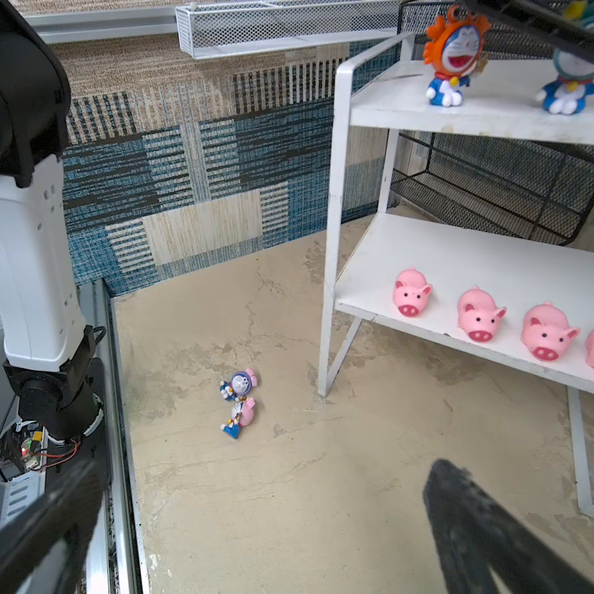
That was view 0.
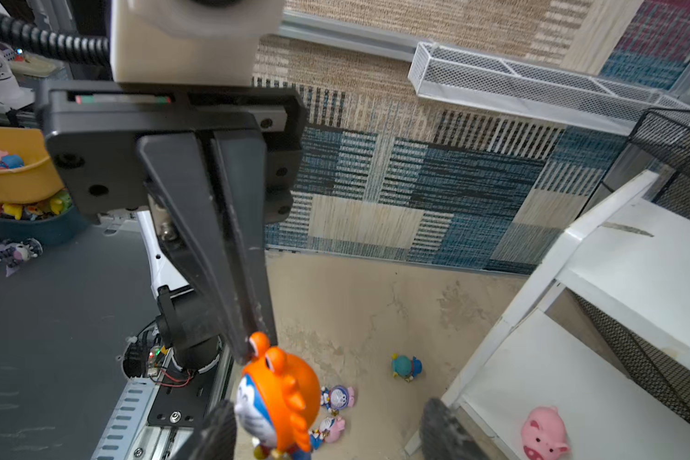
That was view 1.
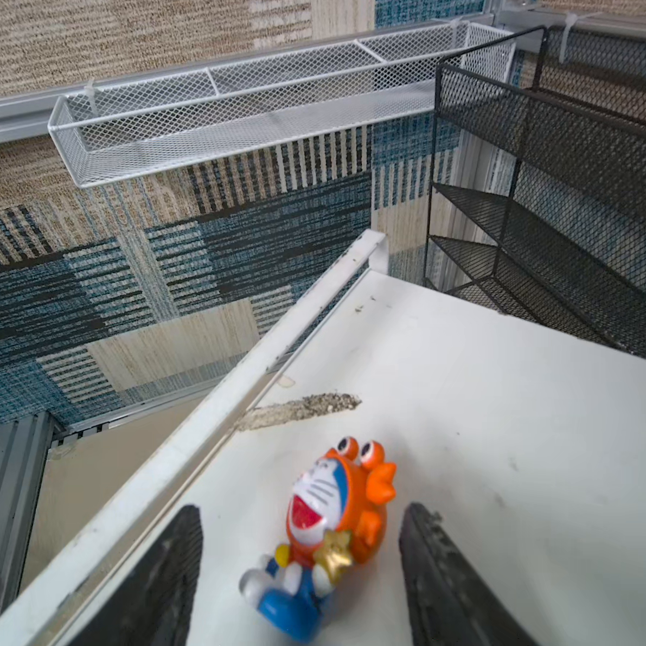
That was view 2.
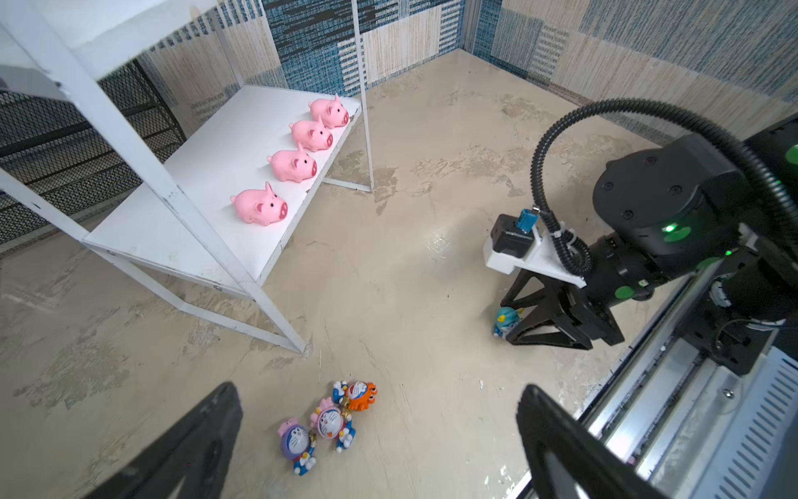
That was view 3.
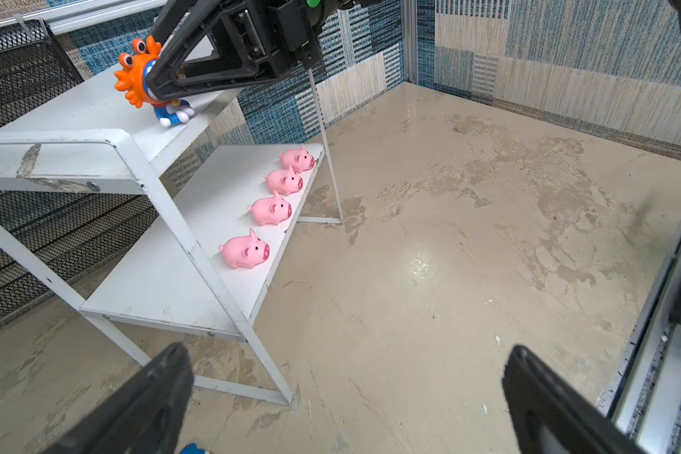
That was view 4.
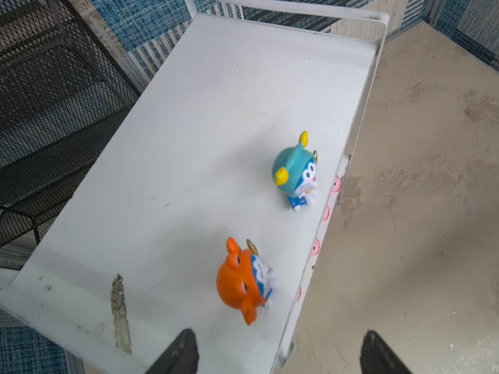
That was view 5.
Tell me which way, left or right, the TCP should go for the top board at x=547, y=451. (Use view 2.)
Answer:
right
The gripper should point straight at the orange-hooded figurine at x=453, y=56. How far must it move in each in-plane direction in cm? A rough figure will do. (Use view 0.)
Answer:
right by 12, up by 12
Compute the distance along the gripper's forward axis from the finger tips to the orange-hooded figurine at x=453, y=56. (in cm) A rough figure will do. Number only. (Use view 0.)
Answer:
18
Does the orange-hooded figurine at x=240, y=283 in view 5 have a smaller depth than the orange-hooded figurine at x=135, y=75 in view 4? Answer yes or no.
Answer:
Yes
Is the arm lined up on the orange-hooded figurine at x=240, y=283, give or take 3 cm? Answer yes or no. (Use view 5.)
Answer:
Yes
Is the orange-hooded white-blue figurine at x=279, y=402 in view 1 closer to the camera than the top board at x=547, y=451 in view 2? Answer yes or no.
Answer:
Yes
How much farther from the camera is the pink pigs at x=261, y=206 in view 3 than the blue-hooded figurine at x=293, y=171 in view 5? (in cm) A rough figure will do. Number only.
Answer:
12
